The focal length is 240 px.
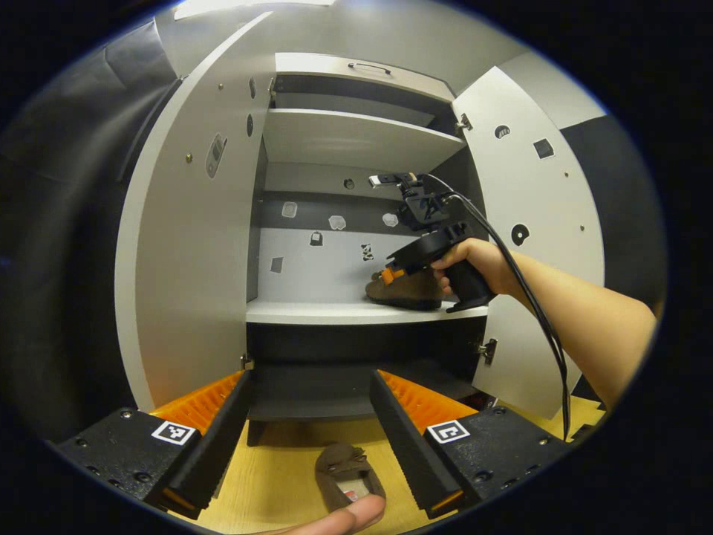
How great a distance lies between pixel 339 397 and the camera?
387mm

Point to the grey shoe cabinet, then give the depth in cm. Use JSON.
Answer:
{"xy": [192, 246], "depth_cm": 13.3}

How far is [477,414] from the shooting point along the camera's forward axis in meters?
0.075

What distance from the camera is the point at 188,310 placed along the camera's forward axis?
12.7 cm

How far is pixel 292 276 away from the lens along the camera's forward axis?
567 mm

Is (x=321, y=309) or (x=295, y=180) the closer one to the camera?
(x=321, y=309)

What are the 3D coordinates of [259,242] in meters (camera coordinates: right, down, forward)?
(-0.232, -0.070, 0.536)

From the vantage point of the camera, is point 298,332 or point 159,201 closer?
point 159,201

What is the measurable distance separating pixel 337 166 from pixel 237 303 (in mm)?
516

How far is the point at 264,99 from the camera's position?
0.968ft

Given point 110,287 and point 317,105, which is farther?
point 317,105

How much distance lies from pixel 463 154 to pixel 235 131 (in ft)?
1.704

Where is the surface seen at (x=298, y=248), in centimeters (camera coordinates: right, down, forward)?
(-14.1, -5.4, 57.1)

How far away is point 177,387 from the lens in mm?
97

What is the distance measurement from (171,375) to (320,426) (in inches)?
18.01

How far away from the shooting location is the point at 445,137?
0.458 metres

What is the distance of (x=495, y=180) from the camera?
395mm

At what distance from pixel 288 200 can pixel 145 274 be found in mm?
532

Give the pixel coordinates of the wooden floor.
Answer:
(274,491)
